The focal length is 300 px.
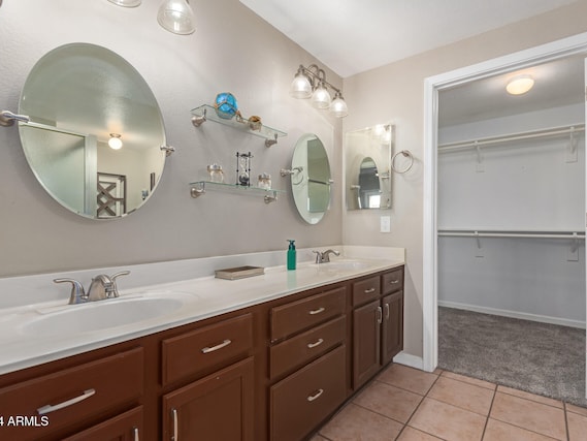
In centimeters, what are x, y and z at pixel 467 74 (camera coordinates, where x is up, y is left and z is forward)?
(104, -125, 211)

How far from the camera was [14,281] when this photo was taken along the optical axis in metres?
1.06

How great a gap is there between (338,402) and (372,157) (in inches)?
73.0

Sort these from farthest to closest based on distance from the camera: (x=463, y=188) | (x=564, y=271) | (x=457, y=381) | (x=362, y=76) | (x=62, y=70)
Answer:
(x=463, y=188)
(x=564, y=271)
(x=362, y=76)
(x=457, y=381)
(x=62, y=70)

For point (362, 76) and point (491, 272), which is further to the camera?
point (491, 272)

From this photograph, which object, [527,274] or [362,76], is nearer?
[362,76]

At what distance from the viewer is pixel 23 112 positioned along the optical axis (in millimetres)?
1093

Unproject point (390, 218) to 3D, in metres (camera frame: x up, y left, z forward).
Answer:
(0.02, -0.81, 2.47)

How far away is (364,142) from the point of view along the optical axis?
2.64 m

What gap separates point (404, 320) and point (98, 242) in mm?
2137

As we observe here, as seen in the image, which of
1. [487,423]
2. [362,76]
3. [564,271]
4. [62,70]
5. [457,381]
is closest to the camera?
[62,70]

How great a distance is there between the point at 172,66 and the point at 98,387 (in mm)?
1402

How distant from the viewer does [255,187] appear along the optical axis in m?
1.84

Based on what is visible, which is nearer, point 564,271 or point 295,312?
point 295,312

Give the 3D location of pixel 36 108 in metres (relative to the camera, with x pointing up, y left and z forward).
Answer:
(0.40, 0.92, 1.12)

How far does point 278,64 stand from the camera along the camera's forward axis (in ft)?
6.91

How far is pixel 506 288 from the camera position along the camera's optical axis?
347 centimetres

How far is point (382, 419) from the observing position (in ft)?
5.53

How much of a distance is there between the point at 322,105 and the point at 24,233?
188 centimetres

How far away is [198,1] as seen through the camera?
5.34 ft

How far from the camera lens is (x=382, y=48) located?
2.29m

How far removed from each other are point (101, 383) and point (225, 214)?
1.07m

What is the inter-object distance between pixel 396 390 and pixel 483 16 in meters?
2.52
